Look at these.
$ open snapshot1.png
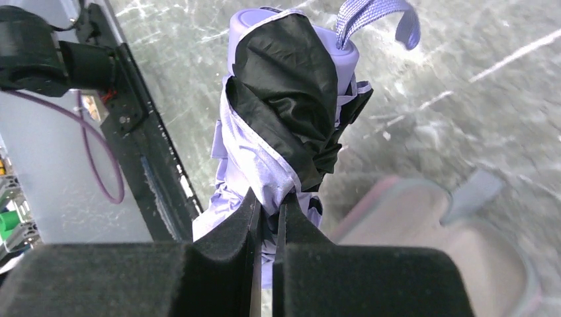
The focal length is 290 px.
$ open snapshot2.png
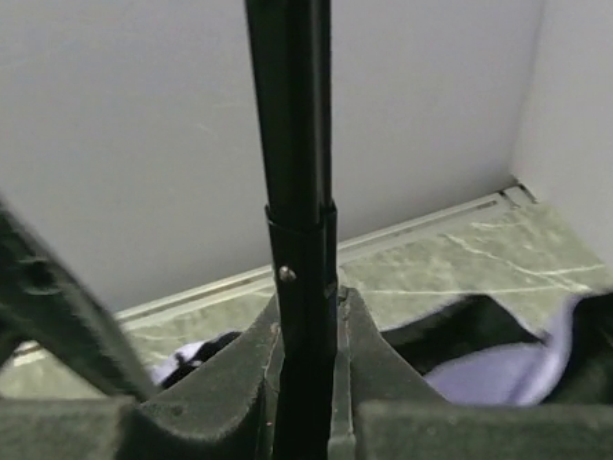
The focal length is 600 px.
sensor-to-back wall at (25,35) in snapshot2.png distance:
19.0 inches.
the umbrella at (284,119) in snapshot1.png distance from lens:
4.5 inches.
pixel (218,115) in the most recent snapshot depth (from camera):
22.8 inches.
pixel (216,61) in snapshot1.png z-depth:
13.5 inches.
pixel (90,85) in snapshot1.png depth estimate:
15.8 inches.
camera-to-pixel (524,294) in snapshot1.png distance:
9.0 inches.
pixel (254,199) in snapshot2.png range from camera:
25.9 inches.
